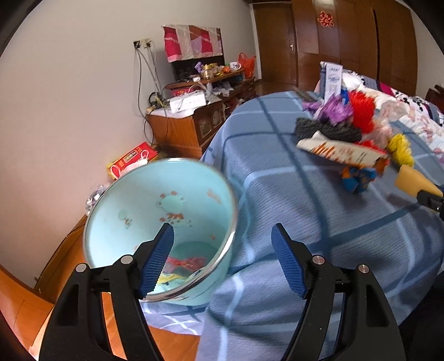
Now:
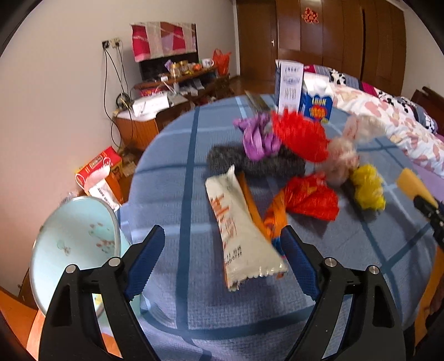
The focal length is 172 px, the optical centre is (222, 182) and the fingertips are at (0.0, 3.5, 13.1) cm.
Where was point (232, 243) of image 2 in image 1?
[355, 156]
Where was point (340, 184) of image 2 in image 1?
[383, 148]
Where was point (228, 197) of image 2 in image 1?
[330, 142]
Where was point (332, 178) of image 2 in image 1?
[378, 143]
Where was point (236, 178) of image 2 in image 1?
[324, 137]
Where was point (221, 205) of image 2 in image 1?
[326, 148]
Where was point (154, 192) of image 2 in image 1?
[257, 147]
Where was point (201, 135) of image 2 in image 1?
[273, 115]
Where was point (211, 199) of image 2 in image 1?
[313, 148]
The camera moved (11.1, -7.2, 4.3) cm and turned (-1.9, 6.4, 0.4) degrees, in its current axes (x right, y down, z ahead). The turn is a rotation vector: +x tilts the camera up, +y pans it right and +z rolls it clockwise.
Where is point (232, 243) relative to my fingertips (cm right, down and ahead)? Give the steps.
Same point in image 1: (355, 156)
Lens distortion: too large to triangulate
Estimated depth ≈ 10.3 cm
Right of the camera = (x − centre x) × depth / focal length = (232 − 222) × 10.3 / 172 = 0.6 cm
Down from the camera = (y − centre y) × depth / focal length = (243 − 182) × 10.3 / 172 = 3.7 cm
From the fingertips = (right, down, depth) − fingertips = (0.6, 3.7, 10.3) − (0.0, 3.5, 13.1) = (0.6, 0.2, -2.8) cm
Between the fingers? maybe
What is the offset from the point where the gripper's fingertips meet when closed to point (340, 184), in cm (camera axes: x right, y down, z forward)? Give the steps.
Same point in image 1: (383, 148)
Lens distortion: too large to triangulate
Estimated depth ≈ 18.6 cm
Right of the camera ≈ 15.4 cm
Down from the camera ≈ 0.3 cm
From the fingertips = (right, down, depth) − fingertips = (15.4, 0.3, 18.6) − (0.0, 3.5, 13.1) = (15.4, -3.2, 5.5) cm
Between the fingers? no
